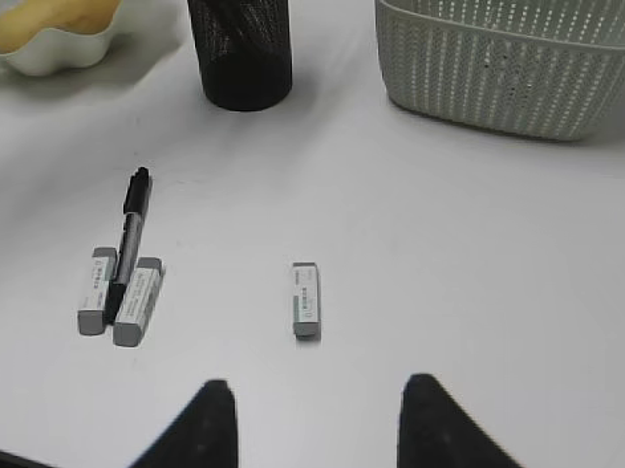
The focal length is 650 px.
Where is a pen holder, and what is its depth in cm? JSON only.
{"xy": [244, 53], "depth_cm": 47.5}
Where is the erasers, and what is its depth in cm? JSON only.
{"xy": [96, 291], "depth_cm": 39.0}
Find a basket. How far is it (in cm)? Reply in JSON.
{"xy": [516, 68], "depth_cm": 43.2}
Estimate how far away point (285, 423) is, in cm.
34.9
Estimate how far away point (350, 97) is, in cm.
52.1
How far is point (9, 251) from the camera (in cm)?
42.5
